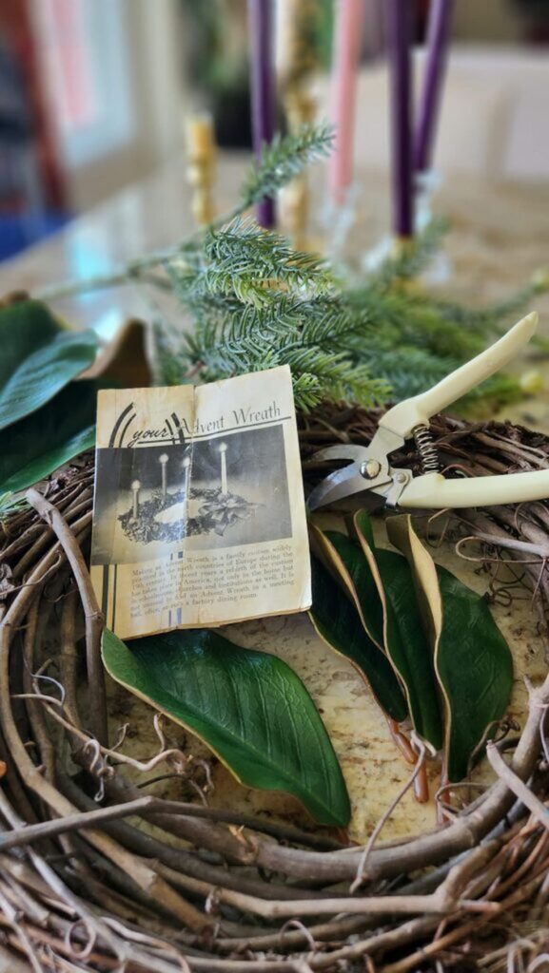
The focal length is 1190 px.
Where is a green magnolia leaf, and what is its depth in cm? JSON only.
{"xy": [460, 651], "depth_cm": 63.6}
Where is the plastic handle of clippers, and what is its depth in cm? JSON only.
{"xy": [460, 381], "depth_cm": 68.1}
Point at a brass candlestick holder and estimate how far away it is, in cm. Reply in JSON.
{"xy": [201, 165], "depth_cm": 109.8}
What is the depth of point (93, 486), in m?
0.700
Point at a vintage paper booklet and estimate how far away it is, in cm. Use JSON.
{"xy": [199, 505], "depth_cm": 68.0}
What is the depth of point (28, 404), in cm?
76.4
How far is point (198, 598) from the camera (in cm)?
65.7
